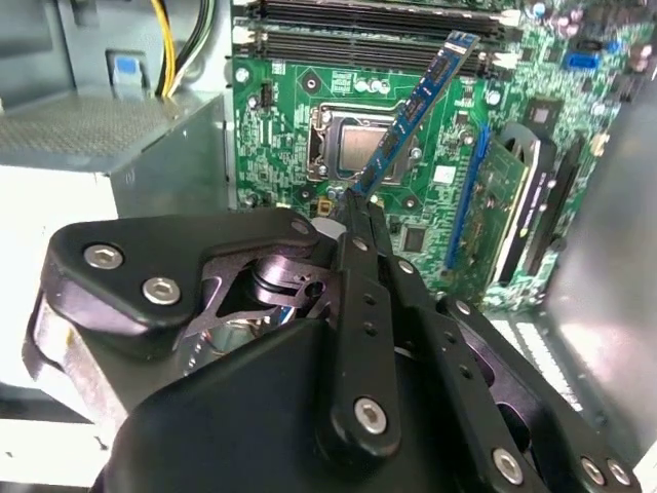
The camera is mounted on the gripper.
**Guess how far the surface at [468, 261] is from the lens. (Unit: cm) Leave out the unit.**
26.7

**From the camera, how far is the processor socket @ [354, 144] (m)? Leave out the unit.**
0.267

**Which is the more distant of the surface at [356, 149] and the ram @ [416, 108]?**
surface at [356, 149]

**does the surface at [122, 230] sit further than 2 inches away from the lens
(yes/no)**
Yes

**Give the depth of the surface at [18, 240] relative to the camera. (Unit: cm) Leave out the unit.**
15.1

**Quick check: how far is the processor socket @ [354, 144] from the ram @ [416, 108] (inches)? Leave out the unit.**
3.5

